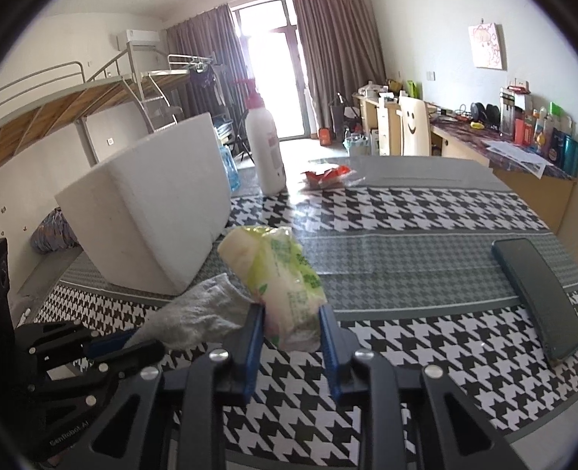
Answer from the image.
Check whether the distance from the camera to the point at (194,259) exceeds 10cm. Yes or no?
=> Yes.
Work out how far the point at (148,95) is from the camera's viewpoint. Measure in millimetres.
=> Somewhere near 2163mm.
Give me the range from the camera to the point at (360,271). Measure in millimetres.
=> Depth: 220mm.
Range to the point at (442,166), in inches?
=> 15.8in from the camera.
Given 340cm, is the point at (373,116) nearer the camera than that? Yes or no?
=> Yes.
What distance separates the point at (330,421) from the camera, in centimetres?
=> 11.6cm, roughly.
